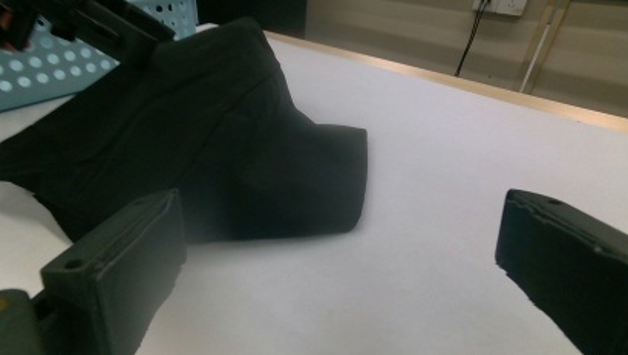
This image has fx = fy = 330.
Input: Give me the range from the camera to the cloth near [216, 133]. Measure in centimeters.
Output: 20.7 cm, roughly.
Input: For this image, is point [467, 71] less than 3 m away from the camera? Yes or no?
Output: Yes
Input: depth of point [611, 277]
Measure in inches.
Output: That's 2.4 in.
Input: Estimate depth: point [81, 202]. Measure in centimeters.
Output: I'd estimate 19.9 cm.
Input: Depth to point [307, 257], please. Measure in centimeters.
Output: It's roughly 18.4 cm from the lens.
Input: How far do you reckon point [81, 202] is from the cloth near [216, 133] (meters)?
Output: Around 0.091 m.
